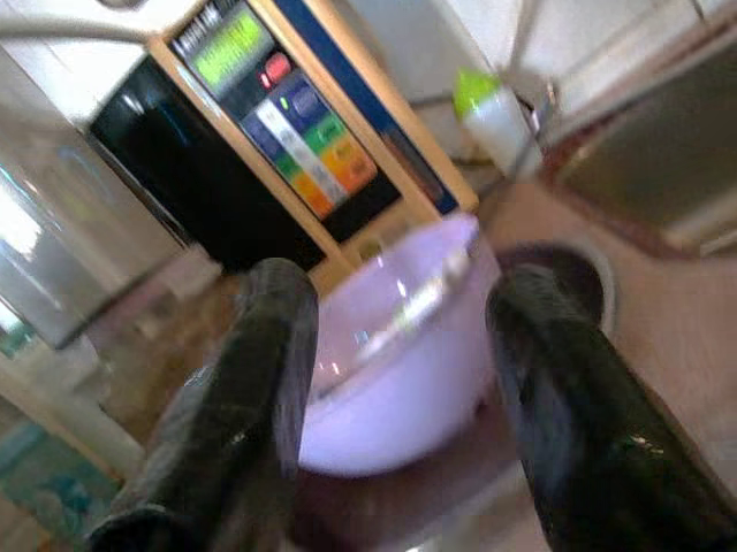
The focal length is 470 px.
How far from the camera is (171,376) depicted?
30.6 centimetres

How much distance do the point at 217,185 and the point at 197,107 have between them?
6.6 cm

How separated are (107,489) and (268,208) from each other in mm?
317

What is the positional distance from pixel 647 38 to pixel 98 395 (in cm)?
60.4

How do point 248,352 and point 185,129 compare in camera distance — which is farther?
point 185,129

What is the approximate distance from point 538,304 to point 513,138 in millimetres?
385

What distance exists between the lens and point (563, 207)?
0.332m

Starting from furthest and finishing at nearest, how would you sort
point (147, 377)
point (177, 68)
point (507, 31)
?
point (507, 31), point (177, 68), point (147, 377)

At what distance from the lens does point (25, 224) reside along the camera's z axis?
278mm

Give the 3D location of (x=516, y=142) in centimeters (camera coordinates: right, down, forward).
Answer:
(13.5, -12.5, 43.2)

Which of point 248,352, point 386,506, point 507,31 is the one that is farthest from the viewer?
point 507,31

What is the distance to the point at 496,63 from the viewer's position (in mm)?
504

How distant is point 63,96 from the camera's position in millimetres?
557

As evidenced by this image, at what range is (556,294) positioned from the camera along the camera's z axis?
0.085m

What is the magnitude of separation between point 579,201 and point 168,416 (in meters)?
0.332

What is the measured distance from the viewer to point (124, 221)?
32.4 centimetres

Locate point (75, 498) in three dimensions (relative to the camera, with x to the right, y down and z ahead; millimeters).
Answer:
(-273, 205, 423)

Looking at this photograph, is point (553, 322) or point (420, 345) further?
point (420, 345)

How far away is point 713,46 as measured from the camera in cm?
40.2

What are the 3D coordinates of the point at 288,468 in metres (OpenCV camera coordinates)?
(-0.012, 0.029, 0.068)

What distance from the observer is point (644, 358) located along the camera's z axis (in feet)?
0.565

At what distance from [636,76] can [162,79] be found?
1.489ft

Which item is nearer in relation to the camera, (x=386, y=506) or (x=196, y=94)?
(x=386, y=506)
